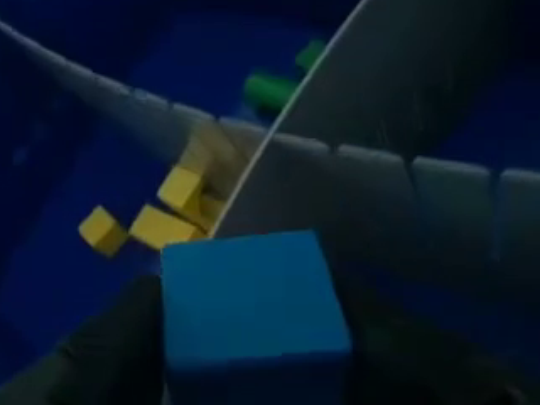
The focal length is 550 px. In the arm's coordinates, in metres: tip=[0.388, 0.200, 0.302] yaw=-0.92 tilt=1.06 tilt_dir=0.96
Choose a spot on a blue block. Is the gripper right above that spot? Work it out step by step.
Blue block: at (250, 302)
Spot straight below the gripper: (254, 300)
Error right in the image ≈ 0.004 m
Error up in the image ≈ -0.007 m
Image right, in the arm's axes = (cos(yaw), sin(yaw)) = (cos(-0.92), sin(-0.92)) = (0.606, -0.796)
Image up, in the arm's axes = (-sin(yaw), cos(yaw)) = (0.796, 0.606)
Move = error right × image right + error up × image up = 0.004 × (0.606, -0.796) + (-0.007) × (0.796, 0.606) = (-0.003, -0.007) m
New position = tip + move = (0.388, 0.200) + (-0.003, -0.007) = (0.385, 0.193) m
Length of the move = √((-0.003)² + (-0.007)²) = 0.008 m
Lined up (within 0.02 m)? 0.008 < 0.02, so yes
